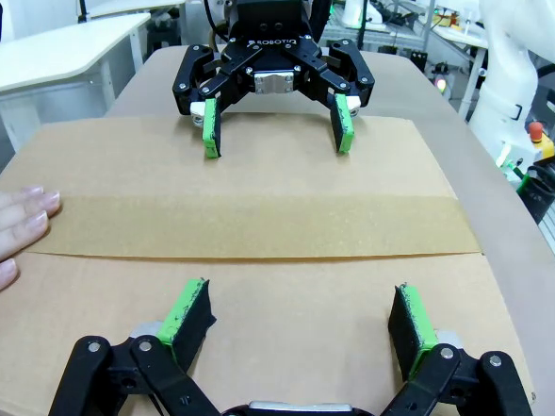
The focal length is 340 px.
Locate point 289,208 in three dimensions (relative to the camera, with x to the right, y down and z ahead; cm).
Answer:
(0.7, 0.0, 19.8)

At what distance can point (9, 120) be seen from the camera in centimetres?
88.0

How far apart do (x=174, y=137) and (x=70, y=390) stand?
20.8cm

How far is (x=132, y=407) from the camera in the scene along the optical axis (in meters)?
0.105

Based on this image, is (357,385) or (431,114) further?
(431,114)

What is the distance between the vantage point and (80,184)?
210mm

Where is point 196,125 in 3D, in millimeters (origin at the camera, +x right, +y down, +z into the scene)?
(-64, -65, 261)

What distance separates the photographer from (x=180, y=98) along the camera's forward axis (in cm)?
23.5

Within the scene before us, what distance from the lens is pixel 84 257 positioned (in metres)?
0.164

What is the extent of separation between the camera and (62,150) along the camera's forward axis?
9.18 inches

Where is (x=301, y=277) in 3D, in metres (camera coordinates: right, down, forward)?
(0.011, 0.034, 0.162)

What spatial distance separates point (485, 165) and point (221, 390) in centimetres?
46.2

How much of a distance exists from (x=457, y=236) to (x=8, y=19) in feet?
5.999

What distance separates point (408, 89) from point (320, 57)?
39.8 cm

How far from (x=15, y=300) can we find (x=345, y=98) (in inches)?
9.69

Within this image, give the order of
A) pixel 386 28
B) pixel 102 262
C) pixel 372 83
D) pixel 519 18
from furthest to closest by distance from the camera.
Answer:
1. pixel 386 28
2. pixel 519 18
3. pixel 372 83
4. pixel 102 262

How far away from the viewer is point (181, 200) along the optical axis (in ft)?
0.658

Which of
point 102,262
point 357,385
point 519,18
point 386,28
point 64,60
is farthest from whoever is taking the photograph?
point 386,28

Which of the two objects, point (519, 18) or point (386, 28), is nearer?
point (519, 18)

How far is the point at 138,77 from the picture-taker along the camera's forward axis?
1.923 ft

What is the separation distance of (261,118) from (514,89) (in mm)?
525

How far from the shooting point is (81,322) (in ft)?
0.433

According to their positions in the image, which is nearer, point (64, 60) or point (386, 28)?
point (64, 60)
